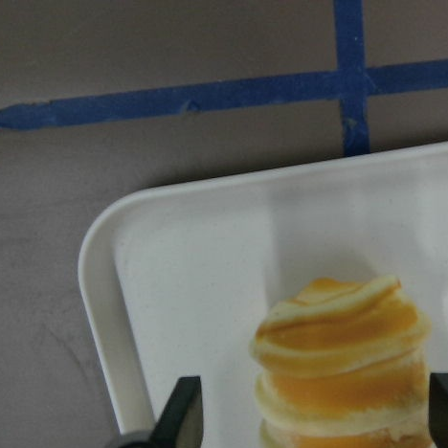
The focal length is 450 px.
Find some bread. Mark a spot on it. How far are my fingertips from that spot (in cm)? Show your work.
Where the fingertips would meet: pixel (313, 390), depth ≈ 16.0 cm
Bread: pixel (341, 373), depth ≈ 14.6 cm
Forward = object depth − fingertip depth = 14.6 − 16.0 = -1.4 cm
Right of the fingertips ≈ 0.8 cm
Down from the fingertips ≈ -1.0 cm
Distance = √(forward² + right² + down²) = √((-1.4)² + 0.8² + (-1.0)²) = 1.9 cm
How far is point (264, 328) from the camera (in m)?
0.16
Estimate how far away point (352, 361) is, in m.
0.14
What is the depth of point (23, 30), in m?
0.16
